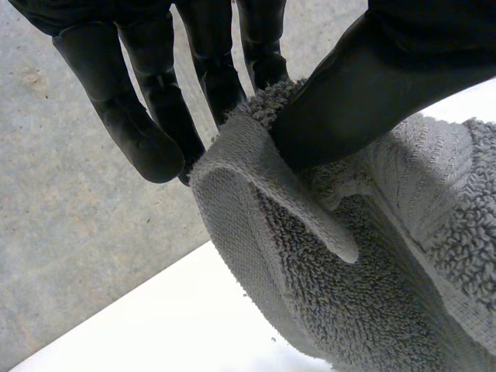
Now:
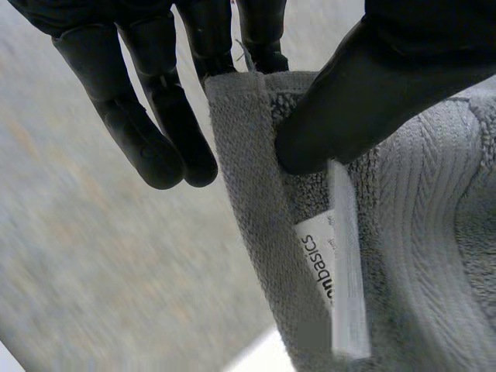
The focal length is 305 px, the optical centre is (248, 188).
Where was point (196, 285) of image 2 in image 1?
[103, 200]
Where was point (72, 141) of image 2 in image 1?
out of view
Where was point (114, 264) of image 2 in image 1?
[4, 162]
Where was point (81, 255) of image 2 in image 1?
out of view
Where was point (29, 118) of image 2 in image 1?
out of view
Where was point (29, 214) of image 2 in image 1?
out of view
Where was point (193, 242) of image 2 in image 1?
[105, 152]
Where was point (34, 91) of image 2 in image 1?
out of view
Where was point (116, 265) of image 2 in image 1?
[7, 163]
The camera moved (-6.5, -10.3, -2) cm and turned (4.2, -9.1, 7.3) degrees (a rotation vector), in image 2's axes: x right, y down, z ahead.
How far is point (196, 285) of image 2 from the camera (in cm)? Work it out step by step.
Match in image 1: (103, 200)
Lens distortion: small
With the camera's turn undone = (103, 200) rotated by (-4.2, 9.1, -7.3) degrees = (162, 236)
Parallax in y = 236 - 285 = -49 px
Pixels from centre = 236 - 188 = 48 px
Depth = (focal length * move down - pixels from centre * move ahead) / parallax = (305 * (-10.3) - 48 * (-2)) / (-49) = (-3141.5 - (-96)) / (-49) = -3045.5 / (-49) = 62.2 cm
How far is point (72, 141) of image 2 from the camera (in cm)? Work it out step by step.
Match in image 1: out of view, so can't triangulate
Depth ≈ 56.6 cm
